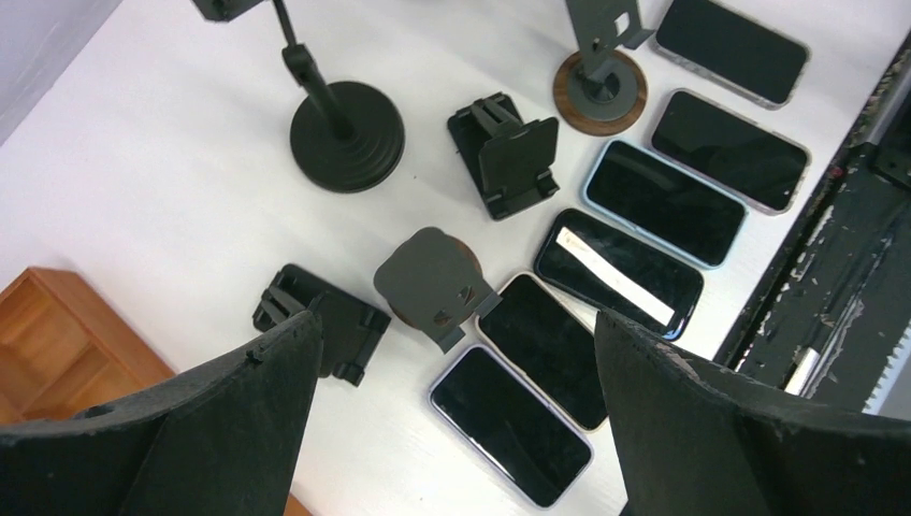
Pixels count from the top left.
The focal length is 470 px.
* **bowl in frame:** No
* **forward gap from the fingertips along the gripper's pointing direction to the grey plate stand seen at (435, 284):** 14 cm
